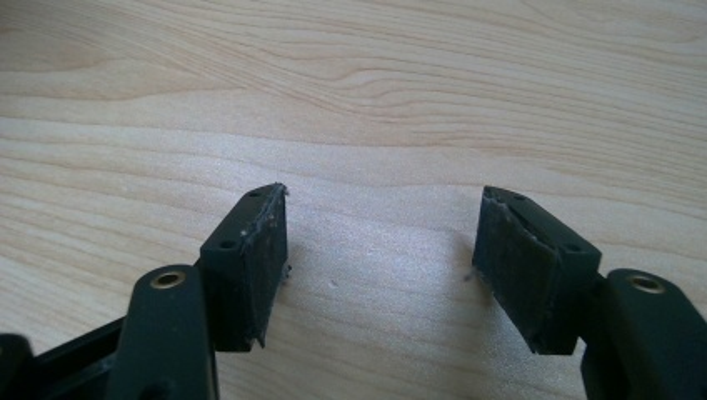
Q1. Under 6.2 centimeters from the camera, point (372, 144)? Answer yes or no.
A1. No.

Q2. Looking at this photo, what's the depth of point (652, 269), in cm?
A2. Around 10.6 centimeters.

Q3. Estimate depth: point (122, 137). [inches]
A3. Around 5.0 inches.

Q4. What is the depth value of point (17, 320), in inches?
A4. Around 3.8 inches.

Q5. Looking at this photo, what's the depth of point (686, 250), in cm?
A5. Around 10.9 centimeters.

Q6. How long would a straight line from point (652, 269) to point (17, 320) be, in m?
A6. Around 0.179 meters.

